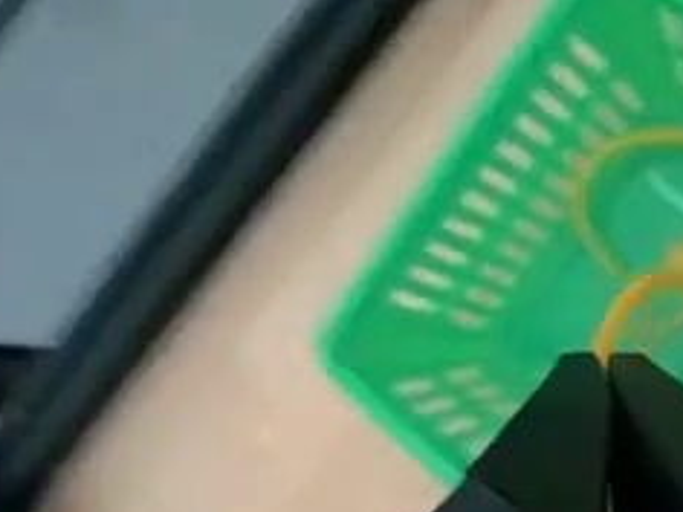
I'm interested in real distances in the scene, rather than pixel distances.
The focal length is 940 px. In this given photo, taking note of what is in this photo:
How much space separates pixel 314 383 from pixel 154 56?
1.229 meters

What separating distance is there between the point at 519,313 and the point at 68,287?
1.296 metres

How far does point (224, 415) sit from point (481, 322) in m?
0.091

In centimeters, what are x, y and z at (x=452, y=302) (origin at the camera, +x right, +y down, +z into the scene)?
(2.8, 1.1, 23.2)

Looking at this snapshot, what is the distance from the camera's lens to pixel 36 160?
1533 millimetres

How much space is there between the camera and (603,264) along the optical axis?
23.7cm

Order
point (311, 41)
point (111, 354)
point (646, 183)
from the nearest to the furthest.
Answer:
point (646, 183)
point (311, 41)
point (111, 354)

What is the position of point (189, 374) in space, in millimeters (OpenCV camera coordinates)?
(-44, 36, 301)

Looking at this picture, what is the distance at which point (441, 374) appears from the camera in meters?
0.229

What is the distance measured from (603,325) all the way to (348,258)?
0.079m

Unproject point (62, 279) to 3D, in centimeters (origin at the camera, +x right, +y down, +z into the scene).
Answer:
(-39.7, 3.4, 147.6)

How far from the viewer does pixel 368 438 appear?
0.268 m

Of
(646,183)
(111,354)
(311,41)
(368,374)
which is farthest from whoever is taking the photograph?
(111,354)

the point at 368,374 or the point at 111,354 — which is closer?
the point at 368,374

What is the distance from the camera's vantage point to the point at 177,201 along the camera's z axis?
0.941 feet

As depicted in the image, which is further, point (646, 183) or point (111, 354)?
point (111, 354)

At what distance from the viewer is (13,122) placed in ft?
5.144

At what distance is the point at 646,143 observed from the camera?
0.231 meters

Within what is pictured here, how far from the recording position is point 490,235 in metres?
0.225

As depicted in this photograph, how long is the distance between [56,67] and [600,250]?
1418 millimetres

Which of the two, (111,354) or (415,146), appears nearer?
(415,146)

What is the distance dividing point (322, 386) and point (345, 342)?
69mm

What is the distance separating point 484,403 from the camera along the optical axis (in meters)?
0.230
